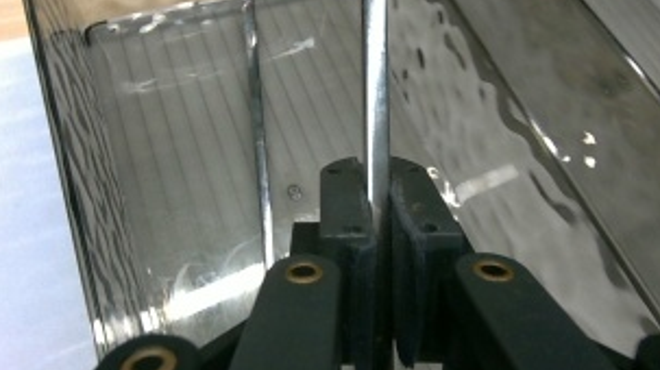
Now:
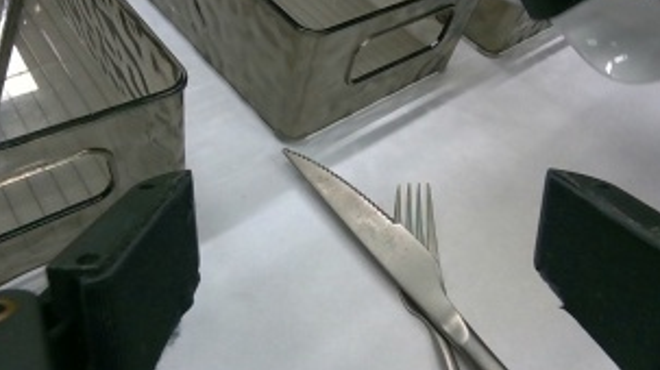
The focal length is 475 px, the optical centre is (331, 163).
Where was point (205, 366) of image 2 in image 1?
out of view
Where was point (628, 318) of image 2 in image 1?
on the gripper
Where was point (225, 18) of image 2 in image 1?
[643, 187]
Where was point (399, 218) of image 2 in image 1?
out of view
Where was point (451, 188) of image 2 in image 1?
out of view
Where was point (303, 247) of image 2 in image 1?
out of view
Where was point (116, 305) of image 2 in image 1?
on the gripper
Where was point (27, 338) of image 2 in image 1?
on the gripper
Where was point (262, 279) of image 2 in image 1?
out of view
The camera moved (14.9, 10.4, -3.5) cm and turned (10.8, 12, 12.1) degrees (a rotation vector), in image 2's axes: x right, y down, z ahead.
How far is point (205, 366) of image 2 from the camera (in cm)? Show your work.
Same point in image 1: out of view, so can't triangulate
Depth ≈ 18.5 cm
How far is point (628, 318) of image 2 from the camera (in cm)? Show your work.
Same point in image 1: it moves with the camera, so can't triangulate
Depth ≈ 7.7 cm
